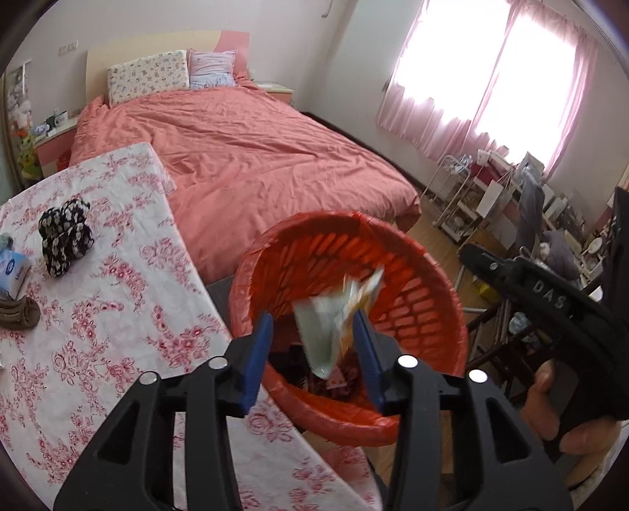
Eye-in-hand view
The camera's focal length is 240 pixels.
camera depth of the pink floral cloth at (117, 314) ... 0.150 m.
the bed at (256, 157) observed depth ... 0.880 m.
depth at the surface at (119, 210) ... 0.218 m.
